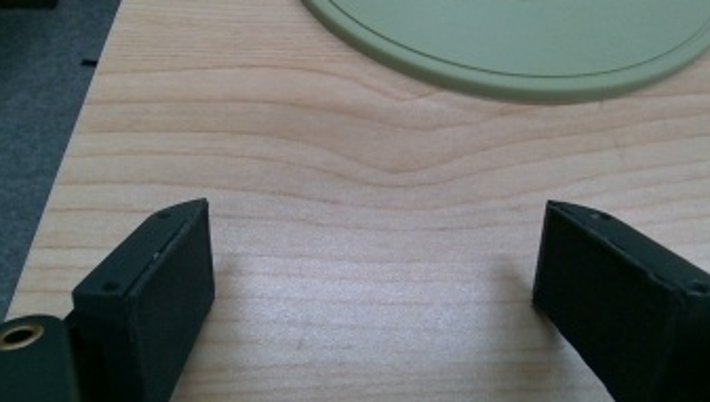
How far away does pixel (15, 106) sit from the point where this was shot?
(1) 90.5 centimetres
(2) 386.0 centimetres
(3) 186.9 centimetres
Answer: 1
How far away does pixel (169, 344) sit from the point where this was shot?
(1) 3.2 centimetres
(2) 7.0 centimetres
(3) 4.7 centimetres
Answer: 2
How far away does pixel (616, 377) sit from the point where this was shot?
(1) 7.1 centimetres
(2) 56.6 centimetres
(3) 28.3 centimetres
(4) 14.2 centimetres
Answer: 1
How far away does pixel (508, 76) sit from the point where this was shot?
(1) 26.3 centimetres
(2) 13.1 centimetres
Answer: 2
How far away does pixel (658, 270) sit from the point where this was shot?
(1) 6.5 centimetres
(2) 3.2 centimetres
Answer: 1
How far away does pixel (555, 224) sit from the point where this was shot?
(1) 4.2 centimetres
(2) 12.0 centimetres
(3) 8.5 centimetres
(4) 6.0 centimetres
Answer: 3
